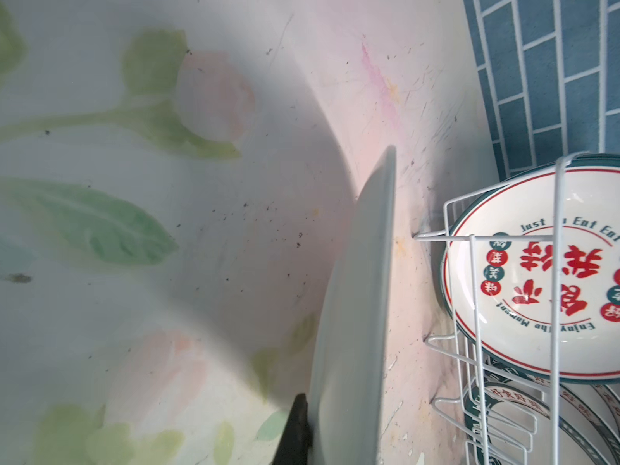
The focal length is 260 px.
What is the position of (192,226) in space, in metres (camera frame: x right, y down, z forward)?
(-0.058, -0.002, 0.132)

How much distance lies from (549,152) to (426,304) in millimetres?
381

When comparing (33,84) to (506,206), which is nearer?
(33,84)

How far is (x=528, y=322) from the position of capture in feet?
0.85

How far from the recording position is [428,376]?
0.29 m

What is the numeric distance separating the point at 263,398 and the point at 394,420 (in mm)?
161

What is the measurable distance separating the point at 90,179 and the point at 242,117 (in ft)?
0.25

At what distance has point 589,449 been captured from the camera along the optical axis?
0.787 feet

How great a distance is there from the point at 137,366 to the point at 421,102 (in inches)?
12.85

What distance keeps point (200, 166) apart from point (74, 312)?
0.254ft

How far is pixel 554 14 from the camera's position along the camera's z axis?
356 mm

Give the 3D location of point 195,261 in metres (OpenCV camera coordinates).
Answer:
(-0.057, 0.014, 0.132)

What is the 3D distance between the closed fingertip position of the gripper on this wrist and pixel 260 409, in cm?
7.9

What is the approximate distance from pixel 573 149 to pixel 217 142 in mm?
565

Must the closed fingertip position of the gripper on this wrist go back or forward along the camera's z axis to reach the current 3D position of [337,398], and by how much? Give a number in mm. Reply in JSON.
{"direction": "back", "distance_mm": 25}

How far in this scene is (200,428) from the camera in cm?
12.8

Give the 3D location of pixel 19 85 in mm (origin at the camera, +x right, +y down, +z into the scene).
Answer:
(-101, -48, 100)

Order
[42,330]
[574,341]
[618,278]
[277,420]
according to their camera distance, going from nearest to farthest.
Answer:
[42,330] < [277,420] < [618,278] < [574,341]

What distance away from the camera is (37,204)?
9.9 cm

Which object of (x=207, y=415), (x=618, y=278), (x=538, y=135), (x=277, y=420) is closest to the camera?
(x=207, y=415)

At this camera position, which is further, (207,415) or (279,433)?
(279,433)

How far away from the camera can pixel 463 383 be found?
1.150ft

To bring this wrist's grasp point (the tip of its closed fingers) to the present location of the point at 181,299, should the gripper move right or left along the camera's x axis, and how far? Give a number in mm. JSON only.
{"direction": "left", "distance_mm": 65}

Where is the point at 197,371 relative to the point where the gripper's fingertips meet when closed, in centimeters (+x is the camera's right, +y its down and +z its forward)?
(-5.9, 0.7, 4.0)

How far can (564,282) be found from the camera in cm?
23.6

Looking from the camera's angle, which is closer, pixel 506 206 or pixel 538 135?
pixel 506 206

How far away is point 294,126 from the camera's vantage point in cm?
17.6
